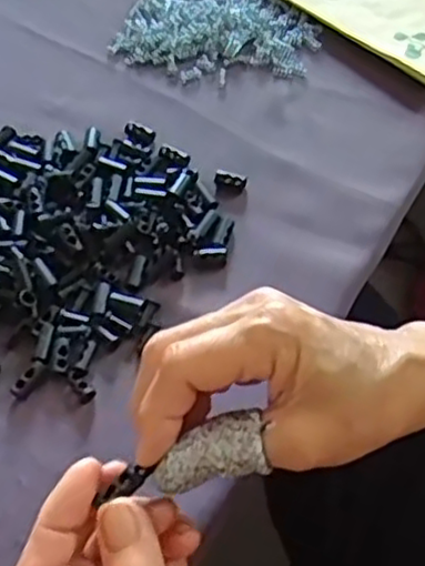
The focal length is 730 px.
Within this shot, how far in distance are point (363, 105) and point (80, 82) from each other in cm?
19.0

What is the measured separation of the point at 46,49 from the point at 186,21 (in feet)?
0.326

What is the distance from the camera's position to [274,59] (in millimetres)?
479

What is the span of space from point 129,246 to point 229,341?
0.151 meters

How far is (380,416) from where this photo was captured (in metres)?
0.290

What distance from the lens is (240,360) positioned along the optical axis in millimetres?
277

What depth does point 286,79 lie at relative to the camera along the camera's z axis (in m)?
0.473

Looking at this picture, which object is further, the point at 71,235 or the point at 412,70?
the point at 412,70

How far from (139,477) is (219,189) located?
185 millimetres

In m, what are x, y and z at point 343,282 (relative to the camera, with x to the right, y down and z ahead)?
(0.071, 0.000, 0.394)

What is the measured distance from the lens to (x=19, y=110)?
484mm

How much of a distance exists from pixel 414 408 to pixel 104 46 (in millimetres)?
337

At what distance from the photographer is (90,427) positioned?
37.4 centimetres

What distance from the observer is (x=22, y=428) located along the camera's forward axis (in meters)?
0.376

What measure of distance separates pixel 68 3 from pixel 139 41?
7.2 cm

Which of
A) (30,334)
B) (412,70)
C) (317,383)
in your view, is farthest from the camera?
(412,70)

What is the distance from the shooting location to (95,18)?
20.33 inches

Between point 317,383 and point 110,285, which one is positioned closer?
point 317,383

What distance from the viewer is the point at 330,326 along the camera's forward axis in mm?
288

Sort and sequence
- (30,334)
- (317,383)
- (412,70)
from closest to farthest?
(317,383) → (30,334) → (412,70)

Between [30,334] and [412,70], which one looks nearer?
[30,334]

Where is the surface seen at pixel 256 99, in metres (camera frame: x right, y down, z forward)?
(0.029, -0.121, 0.468)

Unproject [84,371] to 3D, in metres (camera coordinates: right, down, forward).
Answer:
(-0.061, 0.041, 0.382)
